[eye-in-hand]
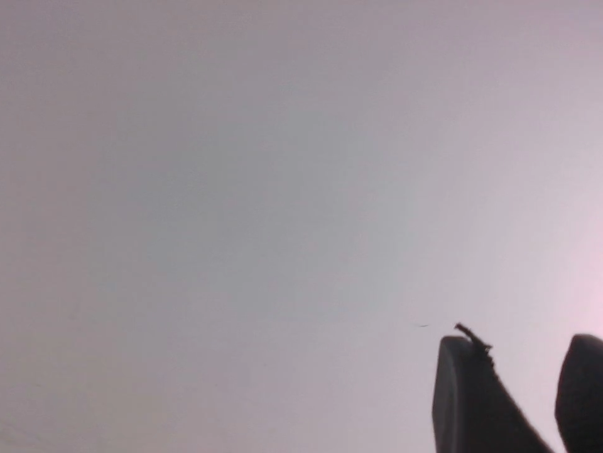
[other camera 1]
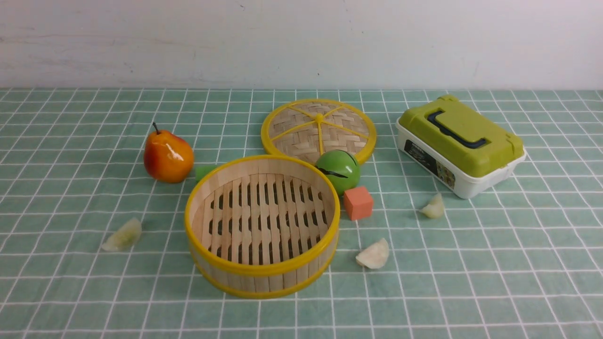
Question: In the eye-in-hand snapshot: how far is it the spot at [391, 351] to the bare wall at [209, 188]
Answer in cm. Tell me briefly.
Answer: Going straight from the spot at [391, 351] to the bare wall at [209, 188] covers 25.5 centimetres.

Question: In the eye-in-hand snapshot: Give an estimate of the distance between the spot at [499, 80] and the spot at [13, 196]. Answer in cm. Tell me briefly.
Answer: Going straight from the spot at [499, 80] to the spot at [13, 196] covers 47.8 centimetres.

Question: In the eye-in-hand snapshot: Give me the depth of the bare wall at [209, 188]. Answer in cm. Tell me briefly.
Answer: The bare wall at [209, 188] lies at roughly 55.7 centimetres from the camera.

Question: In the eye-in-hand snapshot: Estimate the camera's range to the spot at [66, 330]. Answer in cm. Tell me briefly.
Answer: Measured from the camera, the spot at [66, 330] is 57.2 centimetres away.

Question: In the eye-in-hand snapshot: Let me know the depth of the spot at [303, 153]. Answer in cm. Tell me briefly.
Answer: The spot at [303, 153] lies at roughly 55.1 centimetres from the camera.

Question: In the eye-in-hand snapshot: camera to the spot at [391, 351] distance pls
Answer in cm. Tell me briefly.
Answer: Looking through the camera, the spot at [391, 351] is about 60.1 centimetres away.

